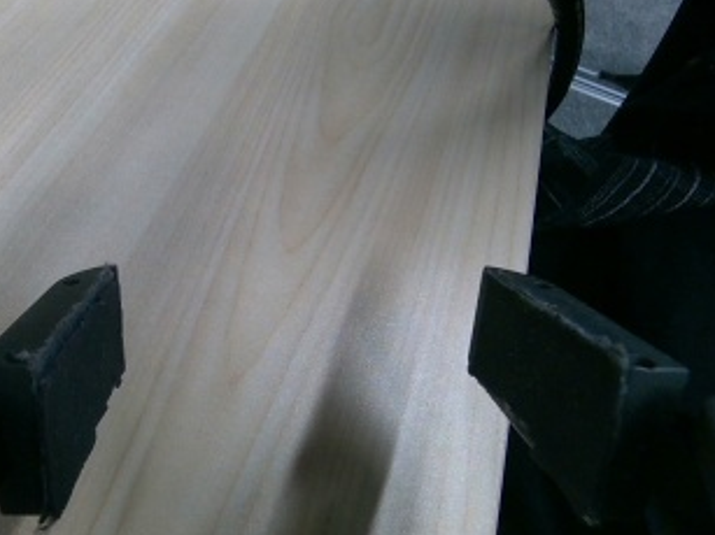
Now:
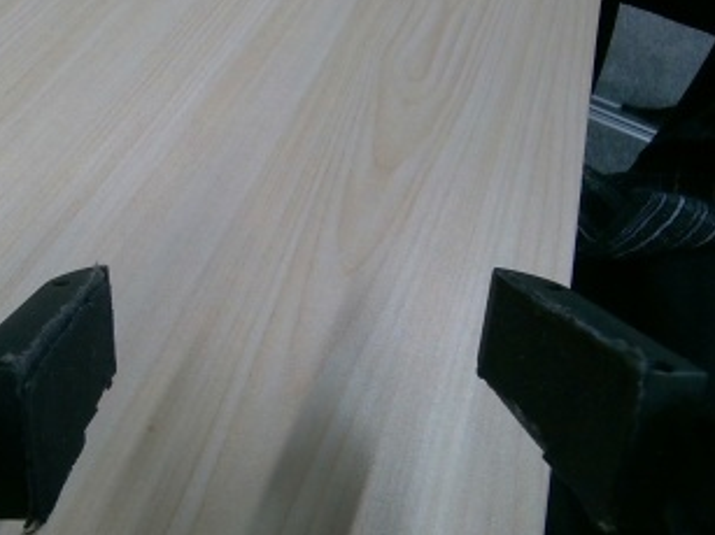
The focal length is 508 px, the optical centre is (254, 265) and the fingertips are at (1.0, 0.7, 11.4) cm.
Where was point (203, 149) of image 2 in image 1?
[133, 124]
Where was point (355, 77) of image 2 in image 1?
[300, 43]
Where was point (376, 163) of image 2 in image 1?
[321, 133]
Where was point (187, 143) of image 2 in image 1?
[116, 118]
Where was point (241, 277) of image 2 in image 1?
[174, 261]
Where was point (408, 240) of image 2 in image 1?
[356, 214]
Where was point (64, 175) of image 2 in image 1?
out of view
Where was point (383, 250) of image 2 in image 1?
[327, 226]
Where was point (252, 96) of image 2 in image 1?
[188, 66]
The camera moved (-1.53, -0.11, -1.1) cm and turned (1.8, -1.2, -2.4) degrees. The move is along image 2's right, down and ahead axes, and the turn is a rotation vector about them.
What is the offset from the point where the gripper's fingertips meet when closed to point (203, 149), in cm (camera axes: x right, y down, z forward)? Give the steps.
In image 1: (133, 124)
Lens distortion: small
Without the rotation = (133, 124) rotated by (-1.8, 1.2, 2.4) degrees = (151, 137)
Shift in x = 151 - 203 = -52 px
Pixels from centre = 151 - 254 = -103 px
Depth = (focal length * move right - pixels from centre * move ahead) / shift = (508 * (-1.53) - (-103) * (-1.1)) / (-52) = (-777.24 - 113.3) / (-52) = -890.54 / (-52) = 17.1 cm
Right of the camera = (x - centre x) * depth / focal length = (203 - 254) * 17.1 / 508 = -1.7 cm
Down from the camera = (y - centre y) * depth / focal length = (149 - 265) * 17.1 / 508 = -3.9 cm
Offset = (right, down, depth) - fingertips = (-1.7, -3.9, 17.1) - (1.0, 0.7, 11.4) = (-2.7, -4.6, 5.7) cm
Is that point where the fingertips would close? no
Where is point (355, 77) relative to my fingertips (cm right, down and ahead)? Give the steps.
In image 1: (300, 43)
Lens distortion: small
Without the rotation = (300, 43) rotated by (-1.8, 1.2, 2.4) degrees = (319, 64)
Shift in x = 319 - 355 = -36 px
Pixels from centre = 319 - 254 = 65 px
Depth = (focal length * move right - pixels from centre * move ahead) / shift = (508 * (-1.53) - 65 * (-1.1)) / (-36) = (-777.24 - (-71.5)) / (-36) = -705.74 / (-36) = 19.6 cm
Right of the camera = (x - centre x) * depth / focal length = (355 - 254) * 19.6 / 508 = 3.9 cm
Down from the camera = (y - centre y) * depth / focal length = (77 - 265) * 19.6 / 508 = -7.3 cm
Offset = (right, down, depth) - fingertips = (3.9, -7.3, 19.6) - (1.0, 0.7, 11.4) = (2.9, -8.0, 8.2) cm
Is that point where the fingertips would close? no
